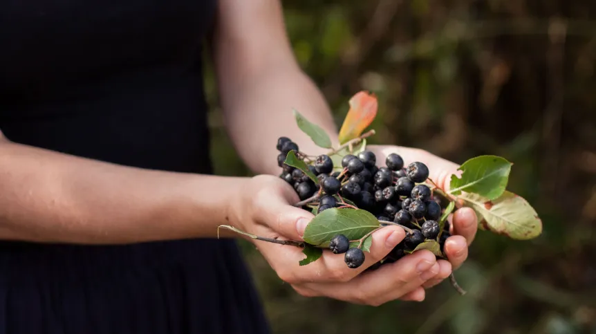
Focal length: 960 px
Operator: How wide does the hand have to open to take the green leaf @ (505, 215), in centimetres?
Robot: About 2.9 cm across.
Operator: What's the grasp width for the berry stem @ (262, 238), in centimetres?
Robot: 0.3 cm
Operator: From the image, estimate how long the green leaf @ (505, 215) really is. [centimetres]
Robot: It's 6.1 cm long.
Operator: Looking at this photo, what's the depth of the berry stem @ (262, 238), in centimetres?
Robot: Estimated at 61.1 cm.
